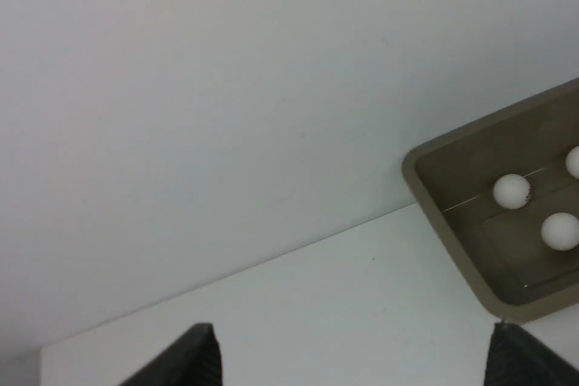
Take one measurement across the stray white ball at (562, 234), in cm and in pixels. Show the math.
True size ≈ 3.9 cm
Endpoints: (562, 212), (562, 250)
Apparent size = 250 - 212 = 38 px
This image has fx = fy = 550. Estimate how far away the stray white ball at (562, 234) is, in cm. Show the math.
Depth = focal length · true size / apparent size = 550 · 3.9 / 38 = 56.4 cm
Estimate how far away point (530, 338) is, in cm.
10.6
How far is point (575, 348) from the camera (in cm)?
52.1
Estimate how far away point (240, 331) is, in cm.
60.4
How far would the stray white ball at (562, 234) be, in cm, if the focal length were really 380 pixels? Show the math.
Depth = focal length · true size / apparent size = 380 · 3.9 / 38 = 39.0 cm
